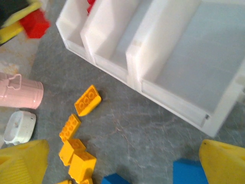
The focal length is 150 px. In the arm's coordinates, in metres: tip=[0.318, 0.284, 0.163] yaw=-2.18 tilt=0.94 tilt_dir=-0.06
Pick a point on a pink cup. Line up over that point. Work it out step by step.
Pink cup: pixel (19, 94)
Where the gripper would land: (185, 141)
Gap right in the image: about -0.400 m
Gap up in the image: about 0.120 m
Image right, in the arm's axes = (cos(yaw), sin(yaw)) = (cos(-2.18), sin(-2.18)) = (-0.572, -0.820)
Image up, in the arm's axes = (-sin(yaw), cos(yaw)) = (0.820, -0.572)
Move = gap right * image right + gap up * image up = -0.400 * (-0.572, -0.820) + 0.120 * (0.820, -0.572) = (0.327, 0.259) m
Goal = tip + move = (0.318, 0.284) + (0.327, 0.259) = (0.645, 0.543) m
Distance to move = sqrt(0.327^2 + 0.259^2) = 0.417 m
Lined up already (within 0.02 m)? 0.417 >= 0.02, so no
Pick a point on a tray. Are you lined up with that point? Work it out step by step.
Tray: pixel (168, 98)
Where the gripper would land: (185, 141)
Gap right in the image: about -0.003 m
Gap up in the image: about 0.054 m
Image right, in the arm's axes = (cos(yaw), sin(yaw)) = (cos(-2.18), sin(-2.18)) = (-0.572, -0.820)
Image up, in the arm's axes = (-sin(yaw), cos(yaw)) = (0.820, -0.572)
Move = gap right * image right + gap up * image up = -0.003 * (-0.572, -0.820) + 0.054 * (0.820, -0.572) = (0.046, -0.028) m
Goal = tip + move = (0.318, 0.284) + (0.046, -0.028) = (0.364, 0.256) m
Distance to move = sqrt(0.046^2 + (-0.028)^2) = 0.054 m
Lined up (within 0.02 m)? 0.054 >= 0.02, so no
